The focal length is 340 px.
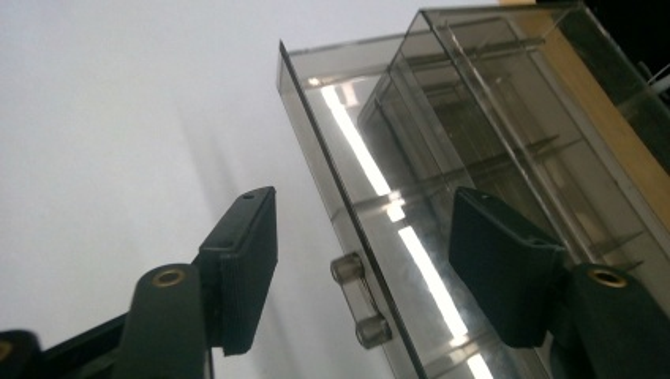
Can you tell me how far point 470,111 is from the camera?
6.62 inches

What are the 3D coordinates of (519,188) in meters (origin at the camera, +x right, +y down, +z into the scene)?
(0.081, 0.000, 0.150)

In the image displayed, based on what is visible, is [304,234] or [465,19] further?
[304,234]

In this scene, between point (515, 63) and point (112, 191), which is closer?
point (112, 191)

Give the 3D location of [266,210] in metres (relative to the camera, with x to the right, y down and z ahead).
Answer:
(-0.018, 0.006, 0.090)

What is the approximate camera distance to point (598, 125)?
22.6 cm

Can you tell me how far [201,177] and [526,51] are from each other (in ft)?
0.772

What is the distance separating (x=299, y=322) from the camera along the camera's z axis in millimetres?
198

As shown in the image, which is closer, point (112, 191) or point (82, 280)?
point (82, 280)

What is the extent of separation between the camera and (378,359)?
7.92 inches

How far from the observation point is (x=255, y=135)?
23.8 cm

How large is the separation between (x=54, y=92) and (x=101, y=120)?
0.034 m

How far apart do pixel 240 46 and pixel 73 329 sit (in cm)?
21.2

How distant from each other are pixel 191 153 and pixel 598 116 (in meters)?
0.267

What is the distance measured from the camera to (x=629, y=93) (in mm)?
210

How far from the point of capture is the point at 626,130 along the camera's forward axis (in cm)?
21.6

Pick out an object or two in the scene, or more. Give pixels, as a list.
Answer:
- small clear handle [361,303]
- box [506,101]

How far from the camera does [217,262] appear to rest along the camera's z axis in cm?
6.9
